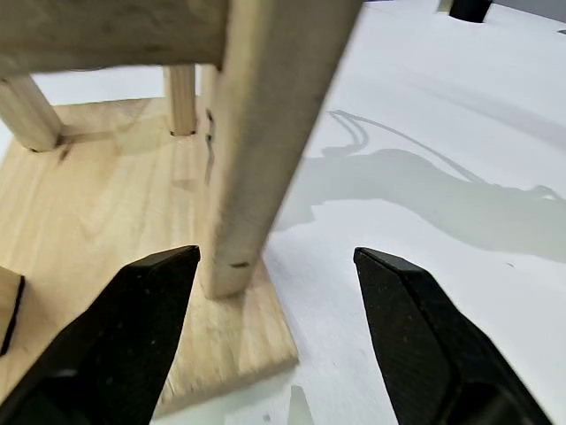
[request] Determine whether the spot at pixel (68, 254) or the spot at pixel (144, 106) is closer to the camera.
[reply] The spot at pixel (68, 254)
[request] Would you say the spot at pixel (302, 359) lies more than 10 centimeters from where the camera is?
[reply] Yes
[request] Would the spot at pixel (170, 228) be more than 20 centimeters from the camera in this shot?
[reply] No
